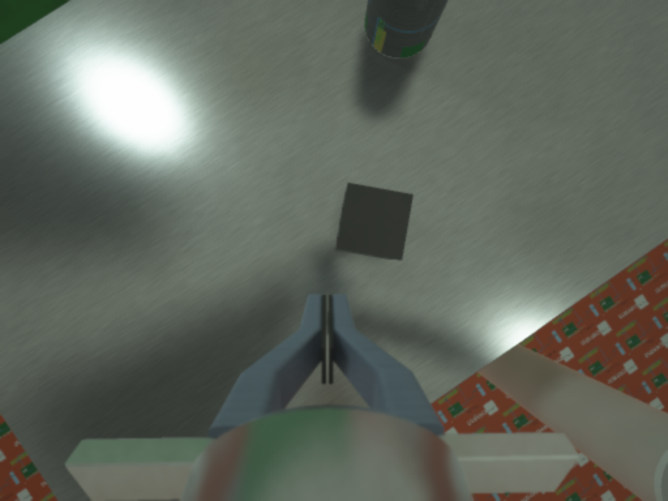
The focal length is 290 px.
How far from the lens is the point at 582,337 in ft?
3.320

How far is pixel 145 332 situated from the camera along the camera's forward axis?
0.890ft

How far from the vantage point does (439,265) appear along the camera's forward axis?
27.8 cm

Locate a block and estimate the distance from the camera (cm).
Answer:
(373, 222), 22.5 cm

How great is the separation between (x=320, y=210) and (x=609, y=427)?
38.3 centimetres

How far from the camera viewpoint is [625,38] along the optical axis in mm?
285

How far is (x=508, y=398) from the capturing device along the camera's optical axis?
1.003m

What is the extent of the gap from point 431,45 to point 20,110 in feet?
1.303

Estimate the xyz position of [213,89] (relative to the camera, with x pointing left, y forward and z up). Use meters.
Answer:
(0.116, 0.277, 0.154)

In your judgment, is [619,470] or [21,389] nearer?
[21,389]

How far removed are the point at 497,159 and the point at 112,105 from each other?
373 mm

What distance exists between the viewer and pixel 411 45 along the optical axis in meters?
0.260

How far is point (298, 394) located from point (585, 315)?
3.875ft

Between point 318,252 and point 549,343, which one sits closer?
point 318,252

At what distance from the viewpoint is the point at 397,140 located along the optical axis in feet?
0.916

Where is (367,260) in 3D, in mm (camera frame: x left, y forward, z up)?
(-32, 276, -9)

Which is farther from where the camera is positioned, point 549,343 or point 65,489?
point 549,343

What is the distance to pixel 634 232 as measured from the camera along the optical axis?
28.2 cm
